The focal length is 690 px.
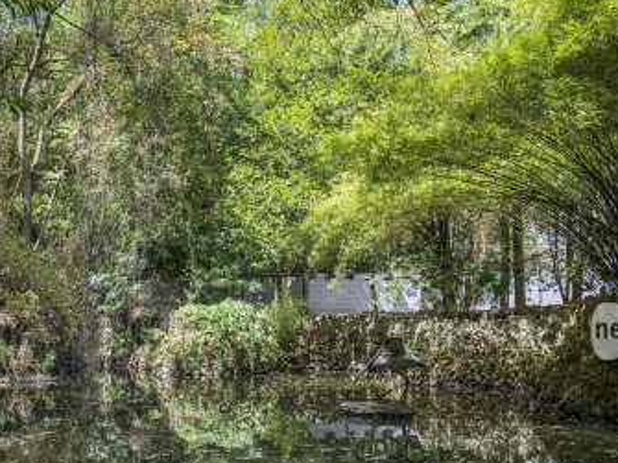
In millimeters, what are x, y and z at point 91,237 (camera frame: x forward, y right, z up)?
(17267, -5550, -180)

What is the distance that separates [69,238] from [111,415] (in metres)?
7.99

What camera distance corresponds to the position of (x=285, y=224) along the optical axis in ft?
54.7

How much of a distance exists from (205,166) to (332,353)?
5.84 metres

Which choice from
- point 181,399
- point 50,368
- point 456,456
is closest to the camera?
point 456,456

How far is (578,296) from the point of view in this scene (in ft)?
41.9

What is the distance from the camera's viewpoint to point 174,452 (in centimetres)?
714

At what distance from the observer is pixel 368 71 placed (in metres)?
14.5

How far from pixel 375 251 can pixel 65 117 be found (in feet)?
26.8

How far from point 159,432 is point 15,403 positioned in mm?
4425

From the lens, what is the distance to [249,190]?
16959mm

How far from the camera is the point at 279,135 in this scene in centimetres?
1750

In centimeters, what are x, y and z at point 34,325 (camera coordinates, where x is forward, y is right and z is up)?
(1581, -656, -225)

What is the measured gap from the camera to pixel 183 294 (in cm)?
1851

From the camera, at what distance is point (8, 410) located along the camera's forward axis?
10.5m

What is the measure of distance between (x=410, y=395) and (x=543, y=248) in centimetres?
532

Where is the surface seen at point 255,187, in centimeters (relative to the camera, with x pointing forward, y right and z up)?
(1711, -136, 101)

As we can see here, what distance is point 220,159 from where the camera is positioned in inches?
716

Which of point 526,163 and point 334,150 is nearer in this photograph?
point 526,163

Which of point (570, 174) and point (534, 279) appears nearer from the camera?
point (570, 174)

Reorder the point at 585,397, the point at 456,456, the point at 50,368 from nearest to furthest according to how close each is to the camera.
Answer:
the point at 456,456
the point at 585,397
the point at 50,368

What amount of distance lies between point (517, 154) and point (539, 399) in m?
4.11

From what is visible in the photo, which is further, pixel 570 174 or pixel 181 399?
pixel 181 399
